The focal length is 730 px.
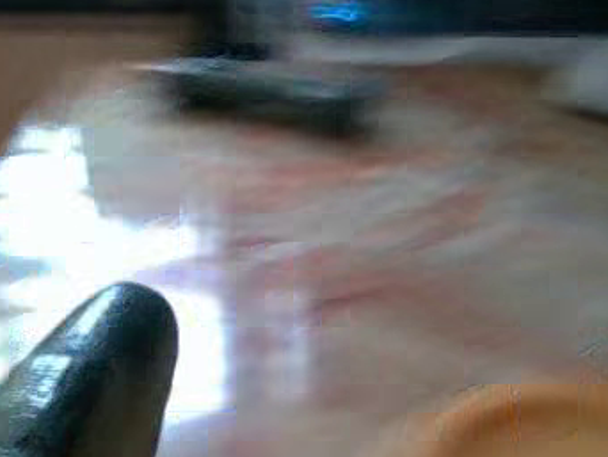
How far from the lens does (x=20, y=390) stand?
7.2 cm

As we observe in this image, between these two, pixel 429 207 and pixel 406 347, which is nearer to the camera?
pixel 406 347

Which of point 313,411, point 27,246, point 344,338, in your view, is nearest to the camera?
point 313,411

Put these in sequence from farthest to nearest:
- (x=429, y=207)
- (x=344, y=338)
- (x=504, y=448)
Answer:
(x=429, y=207) > (x=344, y=338) > (x=504, y=448)

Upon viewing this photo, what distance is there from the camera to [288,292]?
386 millimetres

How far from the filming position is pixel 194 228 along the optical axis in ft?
1.487

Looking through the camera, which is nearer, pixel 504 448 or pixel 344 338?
pixel 504 448

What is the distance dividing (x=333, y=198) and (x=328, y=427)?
248 mm

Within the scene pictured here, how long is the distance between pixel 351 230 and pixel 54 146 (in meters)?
0.258

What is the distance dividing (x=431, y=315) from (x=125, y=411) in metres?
0.307

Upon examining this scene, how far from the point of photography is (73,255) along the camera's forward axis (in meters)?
0.409

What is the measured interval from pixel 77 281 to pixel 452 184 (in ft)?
0.972

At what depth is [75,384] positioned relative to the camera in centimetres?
7.4

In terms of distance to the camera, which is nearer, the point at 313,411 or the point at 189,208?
the point at 313,411

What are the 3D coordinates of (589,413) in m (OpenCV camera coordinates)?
(0.093, 0.060, 0.224)

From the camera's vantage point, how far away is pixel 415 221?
19.07 inches

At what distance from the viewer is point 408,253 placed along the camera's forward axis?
1.438 feet

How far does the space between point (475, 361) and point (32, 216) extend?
28.2cm

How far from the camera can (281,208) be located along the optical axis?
489 millimetres

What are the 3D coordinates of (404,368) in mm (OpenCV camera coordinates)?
(47, 66, 327)

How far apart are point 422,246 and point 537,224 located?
3.86 inches

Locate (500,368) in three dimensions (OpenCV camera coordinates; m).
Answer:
(0.093, 0.067, 0.330)

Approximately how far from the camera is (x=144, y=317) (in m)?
0.094
